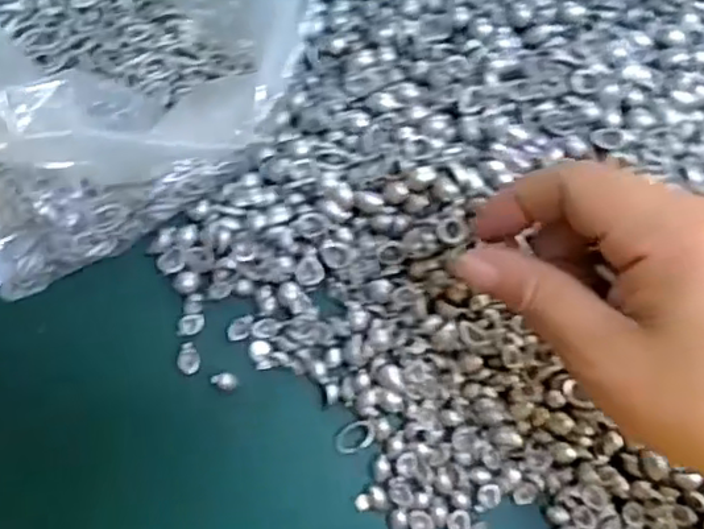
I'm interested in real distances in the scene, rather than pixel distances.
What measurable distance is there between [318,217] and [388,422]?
8.5 cm

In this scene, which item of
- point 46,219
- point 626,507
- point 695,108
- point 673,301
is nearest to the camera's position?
point 673,301

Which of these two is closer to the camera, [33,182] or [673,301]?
[673,301]

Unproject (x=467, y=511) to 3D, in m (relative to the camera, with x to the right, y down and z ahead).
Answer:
(0.041, 0.092, 0.307)

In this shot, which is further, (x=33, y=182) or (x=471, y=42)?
(x=471, y=42)

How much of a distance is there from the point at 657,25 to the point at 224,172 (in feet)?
0.67

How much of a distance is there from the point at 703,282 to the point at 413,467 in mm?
130

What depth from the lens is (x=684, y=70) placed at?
1.157 ft

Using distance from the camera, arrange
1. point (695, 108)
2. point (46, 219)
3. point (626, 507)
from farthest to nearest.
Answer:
point (695, 108) → point (626, 507) → point (46, 219)

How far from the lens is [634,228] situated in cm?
23.5

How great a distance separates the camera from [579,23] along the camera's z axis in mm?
355

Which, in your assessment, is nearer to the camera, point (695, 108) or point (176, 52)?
point (176, 52)

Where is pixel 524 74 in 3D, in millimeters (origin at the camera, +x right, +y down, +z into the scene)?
(72, -81, 339)

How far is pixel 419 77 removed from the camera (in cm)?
33.2

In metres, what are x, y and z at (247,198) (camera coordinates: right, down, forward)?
(-0.043, -0.027, 0.309)

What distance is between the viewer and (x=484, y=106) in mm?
329

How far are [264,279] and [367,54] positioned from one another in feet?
0.35

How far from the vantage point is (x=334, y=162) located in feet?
1.04

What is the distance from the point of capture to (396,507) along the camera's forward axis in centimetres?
30.3

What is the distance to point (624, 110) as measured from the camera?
346 millimetres

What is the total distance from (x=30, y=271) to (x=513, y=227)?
0.592 feet

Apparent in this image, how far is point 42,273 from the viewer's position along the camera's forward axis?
294 millimetres

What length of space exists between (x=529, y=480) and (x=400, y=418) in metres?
0.05
